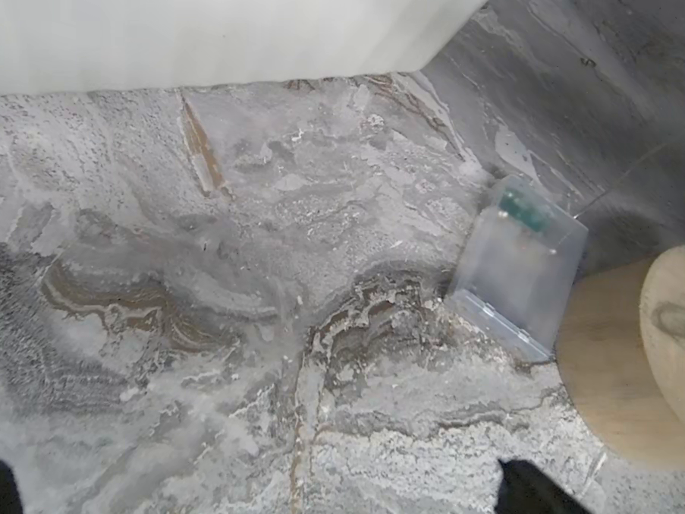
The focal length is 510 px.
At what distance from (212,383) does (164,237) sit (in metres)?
0.065

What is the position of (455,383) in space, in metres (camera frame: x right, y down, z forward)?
(0.052, 0.055, 0.264)

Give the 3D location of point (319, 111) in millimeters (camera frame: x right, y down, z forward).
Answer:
(-14, -76, 277)

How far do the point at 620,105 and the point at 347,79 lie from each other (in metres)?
0.196

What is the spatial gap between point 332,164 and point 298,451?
0.133 metres

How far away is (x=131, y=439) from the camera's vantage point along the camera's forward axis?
20.2 cm

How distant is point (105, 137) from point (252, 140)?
0.073m

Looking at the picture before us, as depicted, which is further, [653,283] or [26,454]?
[653,283]

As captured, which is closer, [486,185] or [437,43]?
[437,43]

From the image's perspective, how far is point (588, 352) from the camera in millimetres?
271

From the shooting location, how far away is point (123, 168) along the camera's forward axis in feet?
0.745

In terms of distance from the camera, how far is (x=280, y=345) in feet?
0.772

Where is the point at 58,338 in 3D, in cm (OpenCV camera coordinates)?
(-11.9, 3.2, 19.9)

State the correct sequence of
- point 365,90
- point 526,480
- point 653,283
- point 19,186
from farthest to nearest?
point 365,90
point 653,283
point 19,186
point 526,480

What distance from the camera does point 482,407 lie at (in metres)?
0.266

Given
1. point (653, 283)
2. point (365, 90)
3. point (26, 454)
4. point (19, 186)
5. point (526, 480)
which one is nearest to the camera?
point (526, 480)

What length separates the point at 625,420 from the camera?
26.5 cm

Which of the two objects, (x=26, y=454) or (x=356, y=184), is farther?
(x=356, y=184)

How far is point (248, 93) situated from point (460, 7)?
11.1 cm

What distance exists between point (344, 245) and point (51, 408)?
0.487 feet

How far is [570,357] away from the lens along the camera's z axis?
27.9 cm

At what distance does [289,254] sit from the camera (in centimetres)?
24.8

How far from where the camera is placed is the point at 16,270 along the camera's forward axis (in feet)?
0.652
